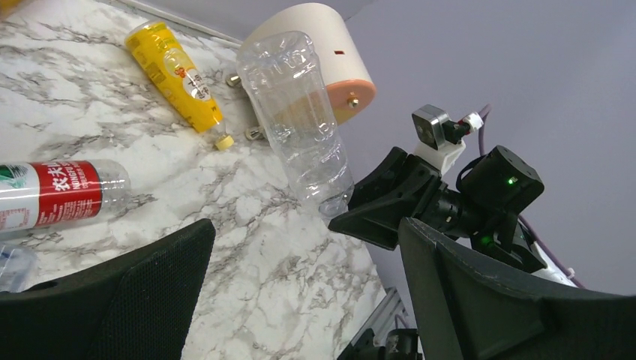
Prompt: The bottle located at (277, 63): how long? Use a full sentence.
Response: The longest measurement of the bottle located at (277, 63) is around 18.0 cm.

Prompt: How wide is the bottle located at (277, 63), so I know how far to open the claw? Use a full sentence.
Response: The breadth of the bottle located at (277, 63) is about 6.1 cm.

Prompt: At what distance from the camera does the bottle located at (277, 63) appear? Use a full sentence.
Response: From the lens, the bottle located at (277, 63) is about 24.7 cm away.

